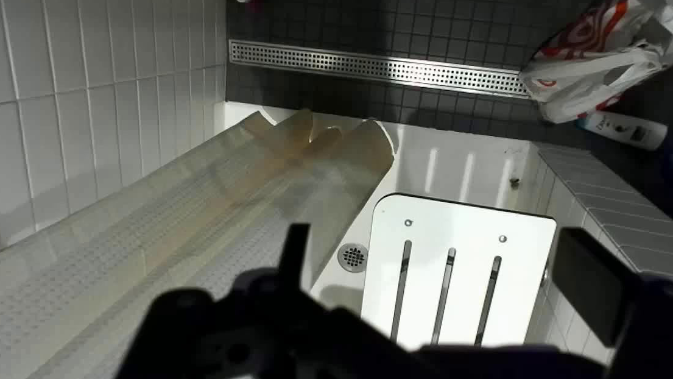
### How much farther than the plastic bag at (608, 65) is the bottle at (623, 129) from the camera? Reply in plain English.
Looks like 262 mm.

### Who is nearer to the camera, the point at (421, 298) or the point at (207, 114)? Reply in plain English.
Pretty sure it's the point at (421, 298).

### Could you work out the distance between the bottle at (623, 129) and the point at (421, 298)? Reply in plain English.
I'd say 694 mm.

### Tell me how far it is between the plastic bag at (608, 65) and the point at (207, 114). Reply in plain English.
Close to 1023 mm.

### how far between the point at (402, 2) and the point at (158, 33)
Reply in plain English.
Approximately 621 mm.

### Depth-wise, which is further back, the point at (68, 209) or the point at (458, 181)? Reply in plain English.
The point at (458, 181).

